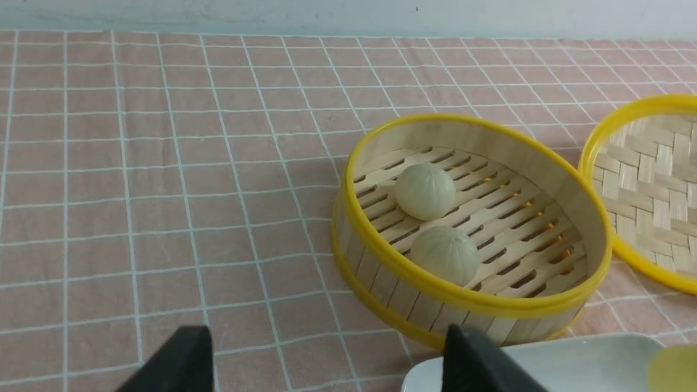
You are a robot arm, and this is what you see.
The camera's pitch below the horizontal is 42°.
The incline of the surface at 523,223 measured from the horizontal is 0°.
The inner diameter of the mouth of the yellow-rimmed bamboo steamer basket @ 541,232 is 0.217 meters.
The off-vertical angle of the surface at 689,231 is 77°.
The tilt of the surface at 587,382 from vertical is 83°.
